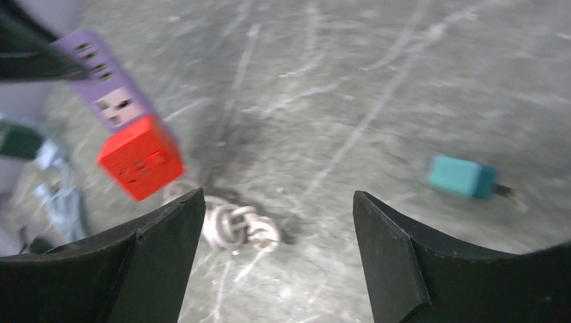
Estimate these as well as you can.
The left-right offset of the red cube adapter with respect to the end effector is 141 millimetres to the left.
The TCP must translate sideways to align with the teal plug, by 139 millimetres to the right.
The distance from the camera to the teal plug is 228 millimetres.
Depth-wise, along the approach, the red cube adapter lies in front of the fingers by 99 millimetres.
The estimated depth of the purple power strip from the camera is 304 millimetres.
To be in line with the purple power strip, the fingertips should slide 183 millimetres to the left.
